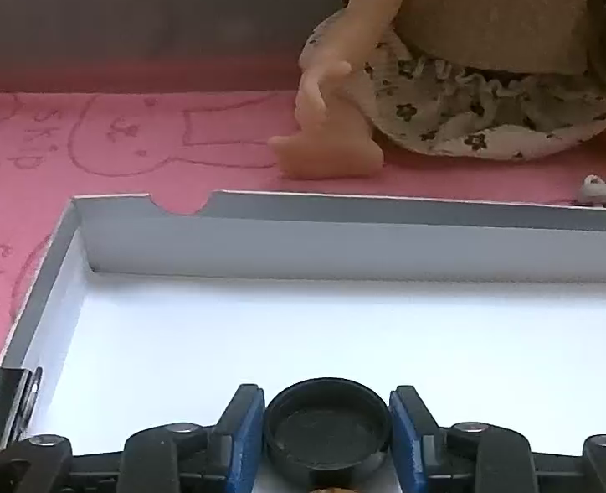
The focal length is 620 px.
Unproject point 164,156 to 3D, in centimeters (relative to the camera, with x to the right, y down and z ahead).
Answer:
(-6.5, -4.2, 28.5)

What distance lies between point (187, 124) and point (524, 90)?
0.549 ft

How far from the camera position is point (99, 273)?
0.216 meters

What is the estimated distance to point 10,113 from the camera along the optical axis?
30.8 centimetres

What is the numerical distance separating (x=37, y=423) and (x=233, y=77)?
0.230 m

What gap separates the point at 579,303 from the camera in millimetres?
217

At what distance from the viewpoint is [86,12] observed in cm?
32.3

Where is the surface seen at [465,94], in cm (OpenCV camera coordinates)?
(7.8, -7.4, 29.0)

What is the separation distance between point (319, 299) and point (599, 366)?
0.101 metres

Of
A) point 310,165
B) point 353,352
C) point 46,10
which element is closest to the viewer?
point 353,352

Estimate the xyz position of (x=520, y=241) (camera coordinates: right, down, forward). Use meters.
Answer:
(0.077, -0.002, 0.214)

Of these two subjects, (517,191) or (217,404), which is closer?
(217,404)

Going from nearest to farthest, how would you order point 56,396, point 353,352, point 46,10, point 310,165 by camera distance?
point 56,396, point 353,352, point 310,165, point 46,10

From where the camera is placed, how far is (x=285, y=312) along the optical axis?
0.210 m

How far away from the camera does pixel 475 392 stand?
0.616 ft

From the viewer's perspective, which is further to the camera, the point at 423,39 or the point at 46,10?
the point at 46,10

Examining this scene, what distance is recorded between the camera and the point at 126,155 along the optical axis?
28.4 cm

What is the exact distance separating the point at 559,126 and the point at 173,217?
192mm

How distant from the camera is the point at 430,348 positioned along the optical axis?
0.658ft

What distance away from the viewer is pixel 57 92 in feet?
1.072

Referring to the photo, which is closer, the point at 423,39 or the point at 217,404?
the point at 217,404

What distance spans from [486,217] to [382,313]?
0.161 ft

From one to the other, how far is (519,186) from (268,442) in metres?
0.177
